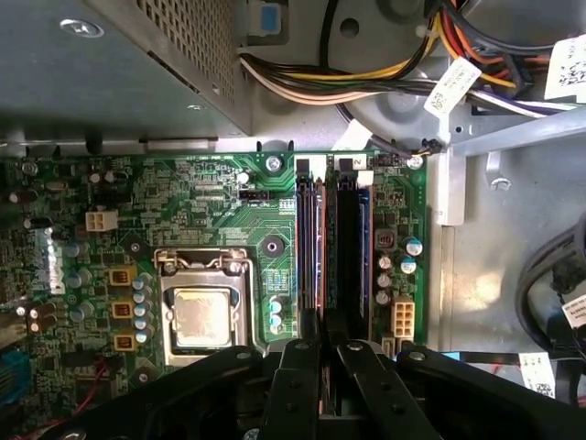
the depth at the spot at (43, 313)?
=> 20.3 cm
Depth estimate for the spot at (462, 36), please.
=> 14.5 cm
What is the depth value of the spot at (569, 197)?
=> 19.9 cm
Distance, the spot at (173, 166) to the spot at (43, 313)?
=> 11.3 cm
